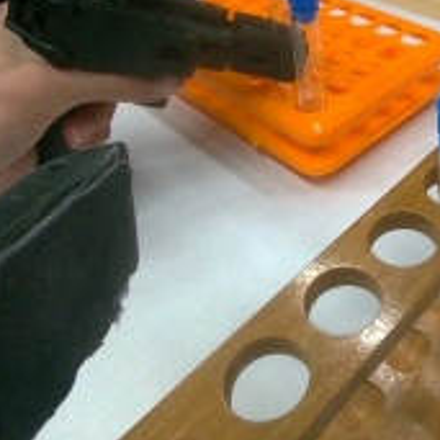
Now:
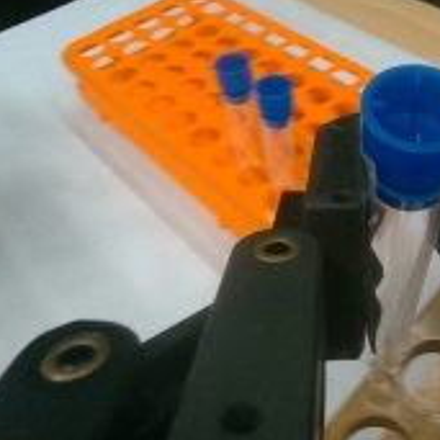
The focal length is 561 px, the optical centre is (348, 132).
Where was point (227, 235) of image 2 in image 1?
[259, 157]
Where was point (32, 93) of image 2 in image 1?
hidden
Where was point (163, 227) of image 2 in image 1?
[200, 153]
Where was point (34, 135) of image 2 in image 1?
hidden
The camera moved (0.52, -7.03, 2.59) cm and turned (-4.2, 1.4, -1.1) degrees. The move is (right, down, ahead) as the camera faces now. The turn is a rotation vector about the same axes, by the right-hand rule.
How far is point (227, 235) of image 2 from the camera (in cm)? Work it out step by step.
In image 1: (259, 157)
Lens distortion: small
With the camera's turn undone = (259, 157) rotated by (4.2, -1.4, 1.1) degrees = (245, 114)
Disparity in y = 114 − 235 = -121 px
Pixels from centre = 114 − 132 = -18 px
Depth = (focal length × move down − pixels from centre × move ahead) ÷ disparity = (561 × (-7.03) − (-18) × 2.59) ÷ (-121) = (-3943.83 − (-46.62)) ÷ (-121) = -3897.21 ÷ (-121) = 32.2 cm
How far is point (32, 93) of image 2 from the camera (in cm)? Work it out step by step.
In image 1: hidden, so can't triangulate
Depth ≈ 42.9 cm
